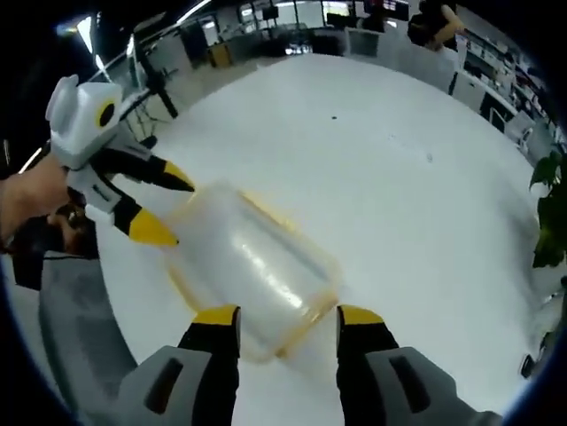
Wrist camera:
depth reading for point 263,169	30 cm
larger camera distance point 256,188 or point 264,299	Point 256,188
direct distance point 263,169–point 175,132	36 cm
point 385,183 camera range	25 cm
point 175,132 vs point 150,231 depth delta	30 cm
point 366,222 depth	23 cm
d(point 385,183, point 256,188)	20 cm
